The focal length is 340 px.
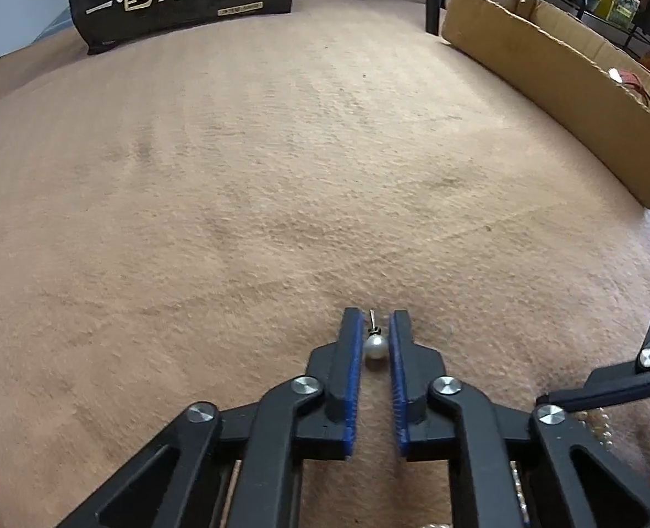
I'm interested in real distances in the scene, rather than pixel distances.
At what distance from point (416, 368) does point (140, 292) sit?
0.11 metres

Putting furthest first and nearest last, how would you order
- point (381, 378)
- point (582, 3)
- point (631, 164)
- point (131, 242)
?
point (582, 3) → point (631, 164) → point (131, 242) → point (381, 378)

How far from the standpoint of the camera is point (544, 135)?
0.637 feet

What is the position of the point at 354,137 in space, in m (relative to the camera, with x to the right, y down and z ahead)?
(0.015, -0.069, 0.177)

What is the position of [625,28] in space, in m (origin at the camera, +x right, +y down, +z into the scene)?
(1.960, -1.560, 1.155)

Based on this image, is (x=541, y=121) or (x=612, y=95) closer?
(x=612, y=95)

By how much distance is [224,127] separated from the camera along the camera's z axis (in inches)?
7.02

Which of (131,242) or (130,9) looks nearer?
(131,242)

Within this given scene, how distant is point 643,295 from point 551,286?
7.8 centimetres

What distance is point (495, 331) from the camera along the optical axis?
126 millimetres

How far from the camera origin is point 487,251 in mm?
144

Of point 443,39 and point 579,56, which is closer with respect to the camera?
point 579,56

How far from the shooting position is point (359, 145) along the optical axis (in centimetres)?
17.4

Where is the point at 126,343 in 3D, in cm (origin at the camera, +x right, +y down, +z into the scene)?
(-8.0, 3.3, 11.7)

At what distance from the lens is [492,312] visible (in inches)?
5.11

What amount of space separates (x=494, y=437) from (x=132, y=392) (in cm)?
12.0

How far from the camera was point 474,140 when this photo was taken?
0.600 feet

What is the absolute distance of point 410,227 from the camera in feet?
0.49

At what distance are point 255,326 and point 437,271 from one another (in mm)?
78

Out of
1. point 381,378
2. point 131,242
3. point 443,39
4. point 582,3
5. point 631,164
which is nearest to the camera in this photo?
point 381,378

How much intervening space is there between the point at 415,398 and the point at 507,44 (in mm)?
271

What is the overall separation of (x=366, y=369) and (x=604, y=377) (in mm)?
96

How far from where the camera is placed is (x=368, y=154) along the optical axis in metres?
0.17
